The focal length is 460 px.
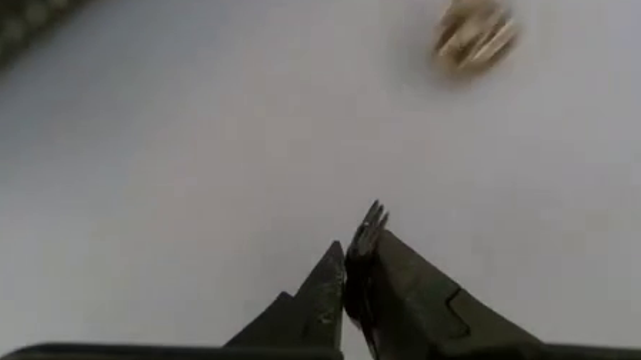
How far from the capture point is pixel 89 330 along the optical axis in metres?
0.12

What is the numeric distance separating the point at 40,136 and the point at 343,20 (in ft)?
0.30

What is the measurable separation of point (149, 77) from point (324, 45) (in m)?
0.05

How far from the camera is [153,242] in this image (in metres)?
0.12

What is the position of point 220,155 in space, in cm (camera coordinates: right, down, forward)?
(-2.8, -0.7, 12.6)

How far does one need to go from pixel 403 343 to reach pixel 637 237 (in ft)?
0.33

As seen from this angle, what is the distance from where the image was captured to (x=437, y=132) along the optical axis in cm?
12.9

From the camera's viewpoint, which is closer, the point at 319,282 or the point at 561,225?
the point at 319,282

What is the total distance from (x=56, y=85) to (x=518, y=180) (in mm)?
131

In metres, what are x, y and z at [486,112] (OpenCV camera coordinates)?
(0.045, -0.019, 0.130)

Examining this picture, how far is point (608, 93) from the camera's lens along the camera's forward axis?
0.13 metres

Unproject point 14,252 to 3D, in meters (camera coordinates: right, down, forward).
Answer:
(-0.085, 0.020, 0.124)

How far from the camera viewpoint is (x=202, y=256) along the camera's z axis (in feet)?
0.41

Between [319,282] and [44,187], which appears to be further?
[44,187]

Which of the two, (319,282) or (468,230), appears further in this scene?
(468,230)

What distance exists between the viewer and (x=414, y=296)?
0.07 meters

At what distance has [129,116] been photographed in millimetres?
125

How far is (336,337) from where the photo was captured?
61 millimetres

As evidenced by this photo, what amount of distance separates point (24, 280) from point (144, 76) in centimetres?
6.6

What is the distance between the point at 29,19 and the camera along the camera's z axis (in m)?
0.11

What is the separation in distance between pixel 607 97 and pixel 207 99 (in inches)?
4.36
